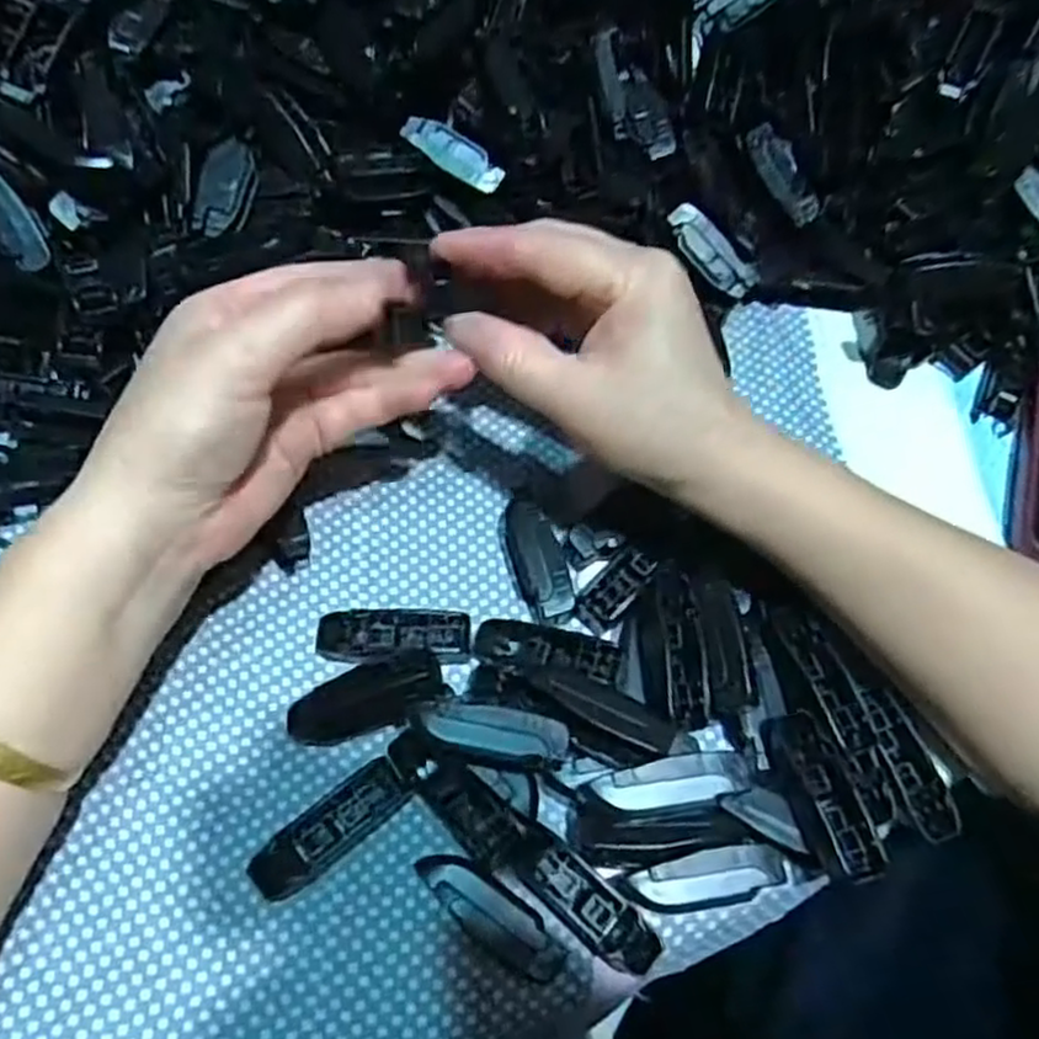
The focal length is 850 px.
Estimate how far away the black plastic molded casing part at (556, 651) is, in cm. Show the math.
Edge pixels: (474, 638), (621, 661)
Actual span ≈ 5.5 cm
Span in pixels = √((621 − 474)² + (661 − 638)²) = 149 px
Distance from the camera = focal length × actual span / span in pixels = 850 × 5.5 / 149 = 31.4 cm
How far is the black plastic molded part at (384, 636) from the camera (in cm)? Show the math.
Edge pixels: (316, 636), (471, 636)
Actual span ≈ 5.8 cm
Span in pixels = 471 − 316 = 155 px
Distance from the camera = focal length × actual span / span in pixels = 850 × 5.8 / 155 = 31.8 cm
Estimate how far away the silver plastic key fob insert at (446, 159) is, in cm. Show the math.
Edge pixels: (405, 122), (500, 183)
Actual span ≈ 4.9 cm
Span in pixels = √((500 − 405)² + (183 − 122)²) = 113 px
Distance from the camera = focal length × actual span / span in pixels = 850 × 4.9 / 113 = 36.9 cm
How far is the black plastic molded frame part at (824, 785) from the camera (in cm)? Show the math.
Edge pixels: (784, 715), (863, 878)
Actual span ≈ 6.1 cm
Span in pixels = √((863 − 784)² + (878 − 715)²) = 181 px
Distance from the camera = focal length × actual span / span in pixels = 850 × 6.1 / 181 = 28.6 cm
